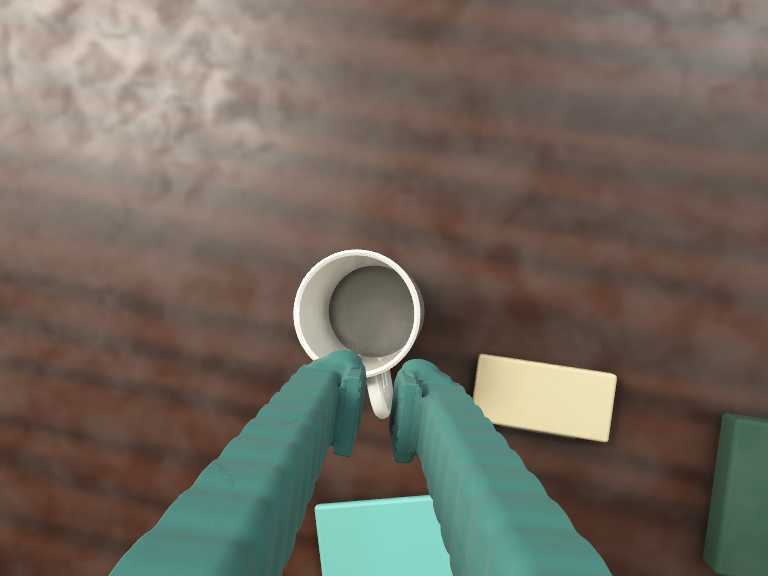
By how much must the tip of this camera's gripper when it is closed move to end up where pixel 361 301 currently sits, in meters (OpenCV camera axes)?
(-0.016, -0.048, 0.191)

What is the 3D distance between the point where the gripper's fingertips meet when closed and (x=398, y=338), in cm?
18.7

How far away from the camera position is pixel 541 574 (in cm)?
10.9

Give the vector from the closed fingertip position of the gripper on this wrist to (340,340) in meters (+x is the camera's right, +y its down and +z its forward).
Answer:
(-0.034, -0.015, 0.192)

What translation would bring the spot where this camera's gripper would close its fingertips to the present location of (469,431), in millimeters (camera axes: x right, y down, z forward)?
(33, -9, -96)

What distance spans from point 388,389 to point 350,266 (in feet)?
0.339

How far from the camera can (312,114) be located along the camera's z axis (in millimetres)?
503

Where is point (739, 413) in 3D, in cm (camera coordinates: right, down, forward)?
(28.3, 10.0, 45.4)

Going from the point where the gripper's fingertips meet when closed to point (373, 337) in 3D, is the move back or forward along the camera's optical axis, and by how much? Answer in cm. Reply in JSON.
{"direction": "forward", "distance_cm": 18.9}

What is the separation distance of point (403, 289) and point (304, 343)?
115 mm

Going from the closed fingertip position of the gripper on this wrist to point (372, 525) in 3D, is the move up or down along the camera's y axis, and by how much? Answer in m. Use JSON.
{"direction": "down", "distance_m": 0.140}

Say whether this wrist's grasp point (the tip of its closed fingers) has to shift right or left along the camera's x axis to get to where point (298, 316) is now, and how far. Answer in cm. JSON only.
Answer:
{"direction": "left", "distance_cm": 5.7}

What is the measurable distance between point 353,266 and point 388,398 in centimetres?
11.0

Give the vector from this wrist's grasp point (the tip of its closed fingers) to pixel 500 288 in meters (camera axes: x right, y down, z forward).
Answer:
(0.101, -0.059, 0.182)

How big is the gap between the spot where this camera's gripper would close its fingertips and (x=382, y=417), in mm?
125

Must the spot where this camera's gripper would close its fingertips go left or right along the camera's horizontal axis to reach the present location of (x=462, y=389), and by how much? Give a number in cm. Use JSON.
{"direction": "right", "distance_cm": 4.1}

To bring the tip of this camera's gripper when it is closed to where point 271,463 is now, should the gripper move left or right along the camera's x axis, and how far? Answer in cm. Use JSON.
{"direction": "left", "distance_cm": 2.6}

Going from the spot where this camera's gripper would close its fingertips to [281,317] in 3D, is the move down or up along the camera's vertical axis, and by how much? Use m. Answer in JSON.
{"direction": "up", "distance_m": 0.034}

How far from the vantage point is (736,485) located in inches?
16.89

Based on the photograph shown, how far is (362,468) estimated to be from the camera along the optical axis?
49.1 cm
